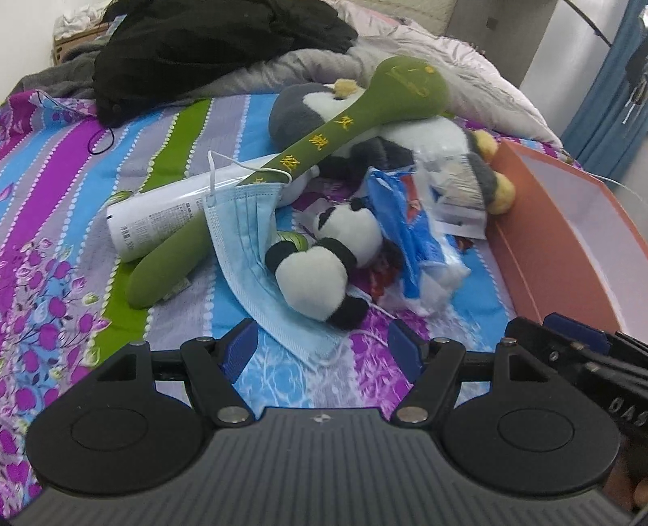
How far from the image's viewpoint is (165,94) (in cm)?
39.6

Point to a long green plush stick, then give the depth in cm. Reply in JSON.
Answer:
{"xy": [324, 141], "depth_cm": 28.2}

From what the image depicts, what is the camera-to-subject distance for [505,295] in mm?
314

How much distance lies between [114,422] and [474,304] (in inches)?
12.83

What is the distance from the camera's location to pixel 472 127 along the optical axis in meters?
0.58

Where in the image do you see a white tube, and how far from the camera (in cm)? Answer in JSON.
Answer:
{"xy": [162, 210], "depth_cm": 24.5}

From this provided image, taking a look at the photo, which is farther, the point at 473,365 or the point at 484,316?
the point at 484,316

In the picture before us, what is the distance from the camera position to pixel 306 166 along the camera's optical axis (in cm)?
28.2

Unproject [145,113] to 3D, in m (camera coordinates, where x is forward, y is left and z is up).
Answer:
(0.403, 0.298, 0.236)

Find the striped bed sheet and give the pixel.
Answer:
(61, 194)

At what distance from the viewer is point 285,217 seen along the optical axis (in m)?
0.32

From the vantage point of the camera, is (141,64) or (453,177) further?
(141,64)

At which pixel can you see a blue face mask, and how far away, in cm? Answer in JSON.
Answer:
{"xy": [247, 242], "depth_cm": 26.4}

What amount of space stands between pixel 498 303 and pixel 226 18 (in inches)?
22.32

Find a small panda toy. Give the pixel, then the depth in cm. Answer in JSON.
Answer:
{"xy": [324, 263], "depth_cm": 23.2}

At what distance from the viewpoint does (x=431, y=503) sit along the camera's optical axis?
34 millimetres

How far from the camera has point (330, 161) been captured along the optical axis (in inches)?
13.22

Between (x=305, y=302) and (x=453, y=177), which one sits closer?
(x=305, y=302)

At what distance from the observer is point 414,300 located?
0.783 feet

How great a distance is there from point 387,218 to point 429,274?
60mm

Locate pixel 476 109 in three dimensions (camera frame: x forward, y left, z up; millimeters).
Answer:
(556, -341, 321)

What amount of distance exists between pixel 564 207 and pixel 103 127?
83.0cm
